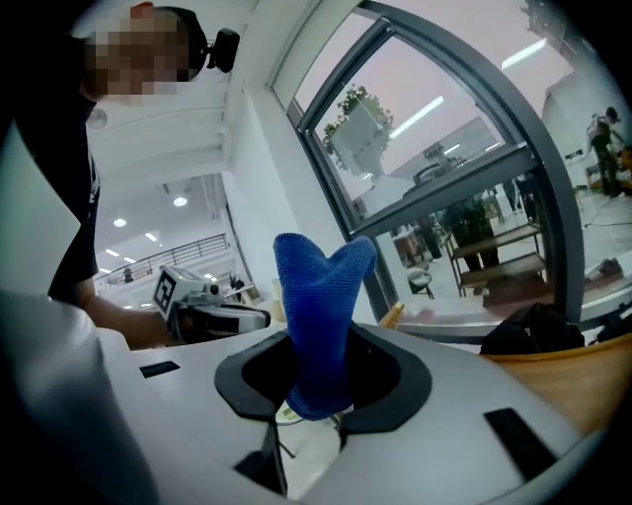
By my estimate, the blue cloth at (319,295) is 71 mm from the camera.
From where the picture was taken, pixel (345,224) is about 843 mm away.
Pixel (453,195) is at a depth of 405 mm.
The Euclidean distance from the blue cloth at (319,295) to pixel (205,228) measures 7753 mm.
In this photo, of pixel (205,228) and pixel (334,289), the more distant one is pixel (205,228).
The estimated depth of pixel (287,144) from the camera is 819 mm.
Pixel (257,211) is at a depth of 1203 mm.
